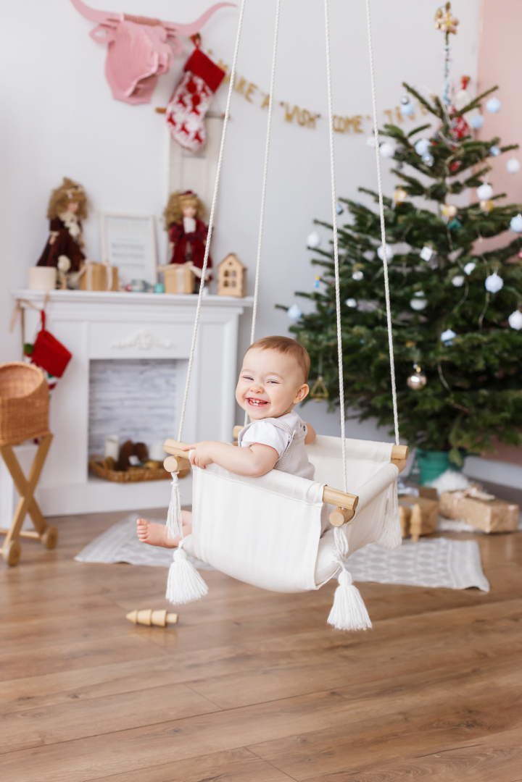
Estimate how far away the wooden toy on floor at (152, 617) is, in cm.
217.4
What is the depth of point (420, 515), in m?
3.209
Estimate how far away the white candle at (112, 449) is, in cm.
352.1
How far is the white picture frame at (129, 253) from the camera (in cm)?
347.9
